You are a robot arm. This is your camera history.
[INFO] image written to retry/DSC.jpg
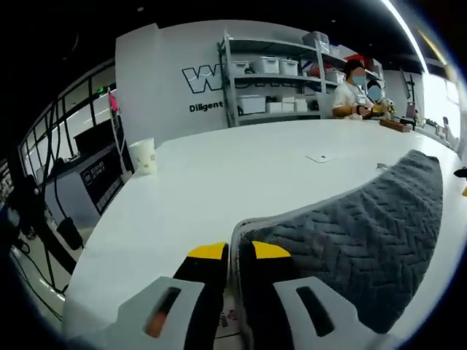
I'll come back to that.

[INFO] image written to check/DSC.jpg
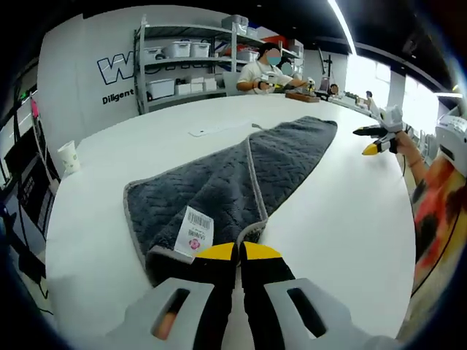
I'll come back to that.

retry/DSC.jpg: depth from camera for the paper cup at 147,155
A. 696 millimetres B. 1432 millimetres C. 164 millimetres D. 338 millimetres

D

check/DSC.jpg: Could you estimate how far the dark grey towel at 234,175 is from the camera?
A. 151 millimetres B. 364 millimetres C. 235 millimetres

C

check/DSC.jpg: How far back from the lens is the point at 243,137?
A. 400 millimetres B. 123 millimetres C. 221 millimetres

A

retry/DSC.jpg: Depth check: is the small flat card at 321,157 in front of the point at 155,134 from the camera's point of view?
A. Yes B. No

A

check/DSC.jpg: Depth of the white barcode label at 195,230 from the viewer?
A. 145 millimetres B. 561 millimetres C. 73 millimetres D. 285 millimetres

A

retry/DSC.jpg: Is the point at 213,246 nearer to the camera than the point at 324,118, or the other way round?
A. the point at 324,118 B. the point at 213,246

B

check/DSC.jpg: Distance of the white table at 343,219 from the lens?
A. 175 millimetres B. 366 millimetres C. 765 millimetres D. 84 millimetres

A

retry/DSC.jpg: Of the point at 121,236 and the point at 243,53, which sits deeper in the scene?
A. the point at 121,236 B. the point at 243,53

B

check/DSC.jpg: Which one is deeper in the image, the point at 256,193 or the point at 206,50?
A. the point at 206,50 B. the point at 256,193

A

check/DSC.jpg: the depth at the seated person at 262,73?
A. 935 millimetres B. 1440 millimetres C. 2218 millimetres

B

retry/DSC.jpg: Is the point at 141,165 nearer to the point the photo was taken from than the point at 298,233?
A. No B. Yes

A

